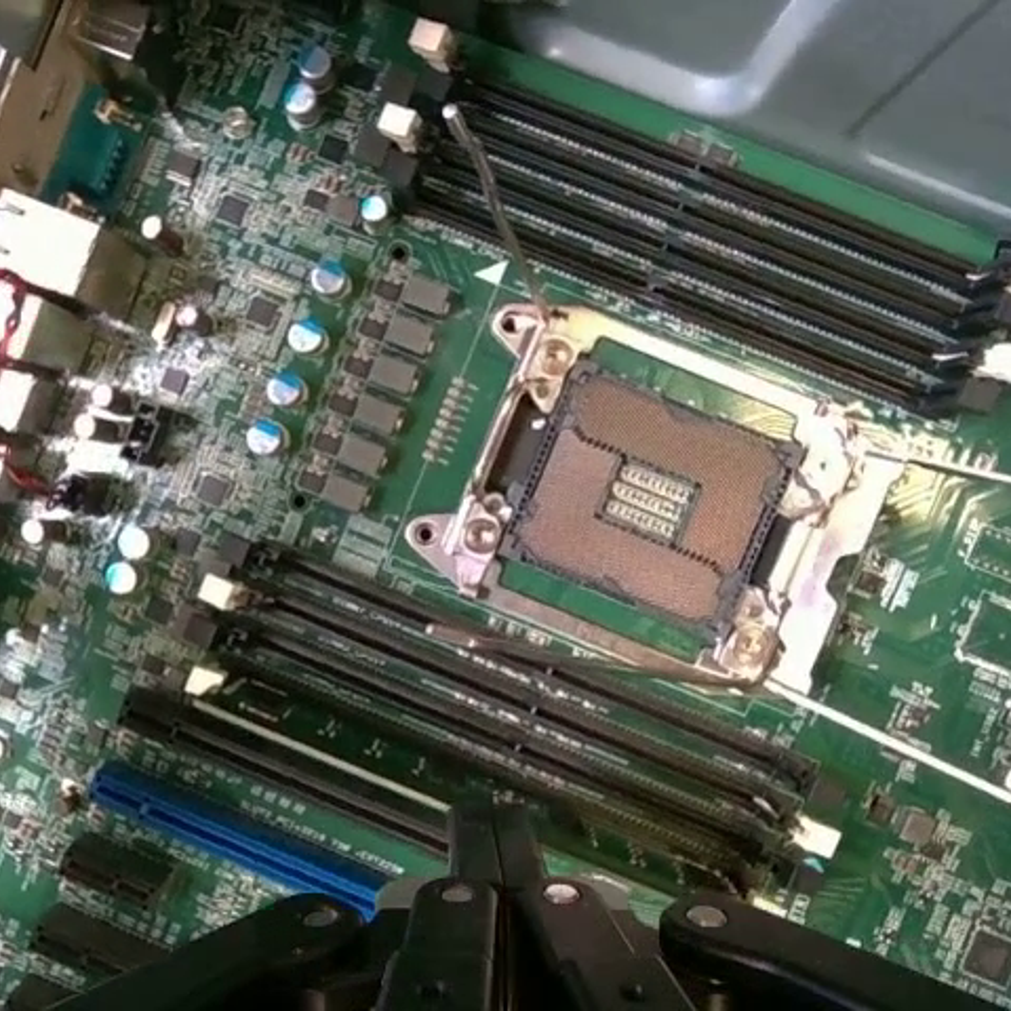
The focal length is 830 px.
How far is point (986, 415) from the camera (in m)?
0.199
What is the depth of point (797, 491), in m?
0.201
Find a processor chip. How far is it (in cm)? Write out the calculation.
Pixel: (647, 504)
Opposite edges: (537, 456), (761, 544)
Apparent span = sqrt((761 - 537)^2 + (544 - 456)^2) = 241 px
True span ≈ 5.8 cm
Depth = focal length * true span / apparent span = 830 * 5.8 / 241 = 20.0 cm
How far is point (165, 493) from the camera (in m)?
0.210
